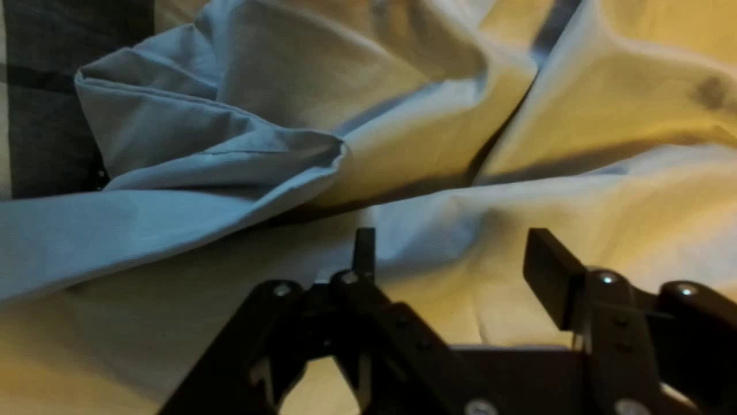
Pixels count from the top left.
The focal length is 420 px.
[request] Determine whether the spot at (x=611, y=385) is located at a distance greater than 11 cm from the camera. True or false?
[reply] false
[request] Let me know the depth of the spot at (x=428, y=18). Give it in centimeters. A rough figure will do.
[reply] 19 cm
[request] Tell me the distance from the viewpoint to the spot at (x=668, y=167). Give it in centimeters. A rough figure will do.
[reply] 21 cm
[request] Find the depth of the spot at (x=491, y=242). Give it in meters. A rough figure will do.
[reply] 0.19 m
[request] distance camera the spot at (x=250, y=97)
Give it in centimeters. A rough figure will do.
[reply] 20 cm
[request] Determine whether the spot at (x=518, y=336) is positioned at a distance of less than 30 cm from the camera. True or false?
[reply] true
